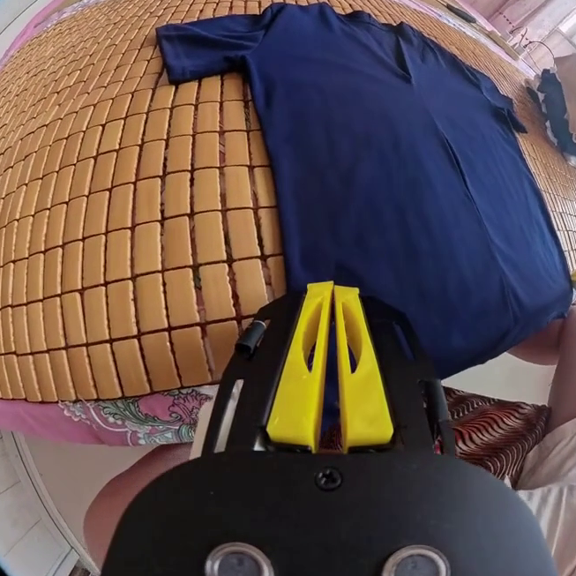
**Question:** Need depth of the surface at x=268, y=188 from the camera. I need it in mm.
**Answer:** Maybe 215 millimetres.

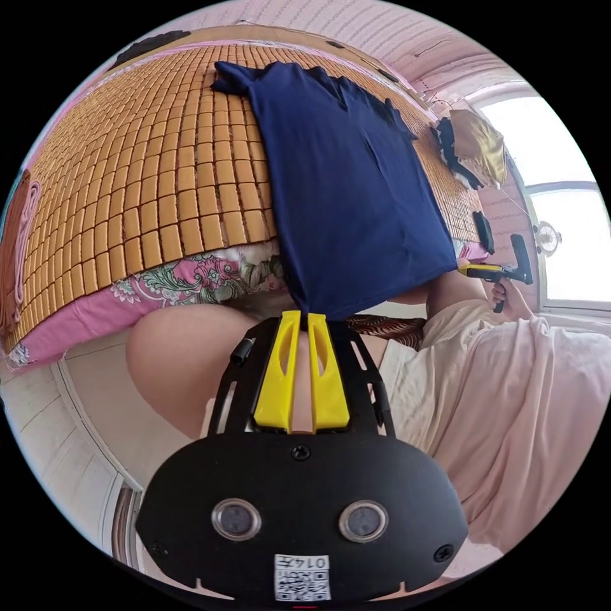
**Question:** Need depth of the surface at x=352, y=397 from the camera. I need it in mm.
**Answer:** Maybe 68 millimetres.

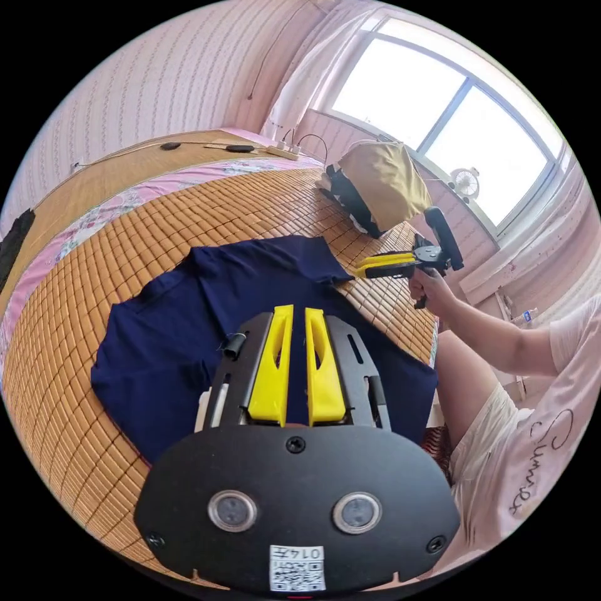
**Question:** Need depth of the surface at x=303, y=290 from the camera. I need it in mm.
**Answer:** Maybe 342 millimetres.

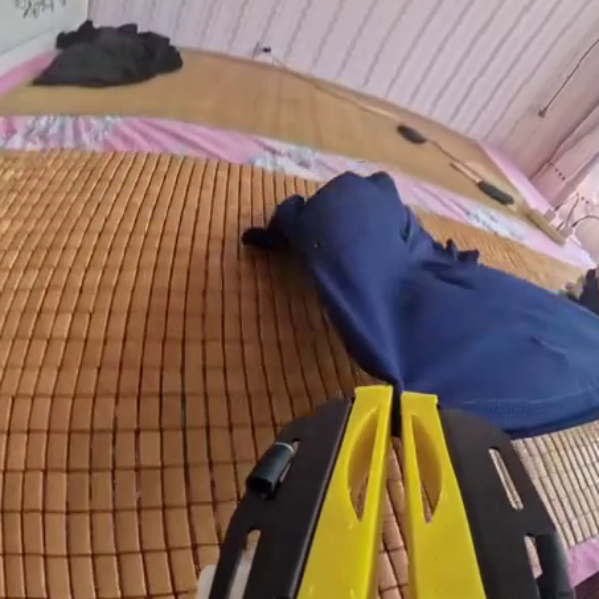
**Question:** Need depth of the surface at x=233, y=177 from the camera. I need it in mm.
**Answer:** Maybe 833 millimetres.

